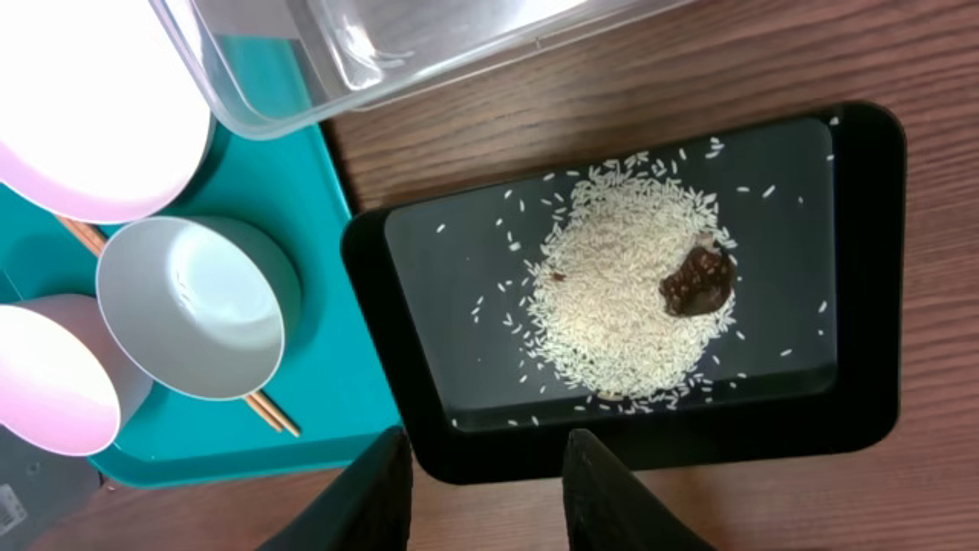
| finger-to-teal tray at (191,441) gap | 39.9 centimetres |
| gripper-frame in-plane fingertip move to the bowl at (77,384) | Left by 29.6 centimetres, down by 14.9 centimetres |
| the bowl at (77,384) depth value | 35.4 centimetres |
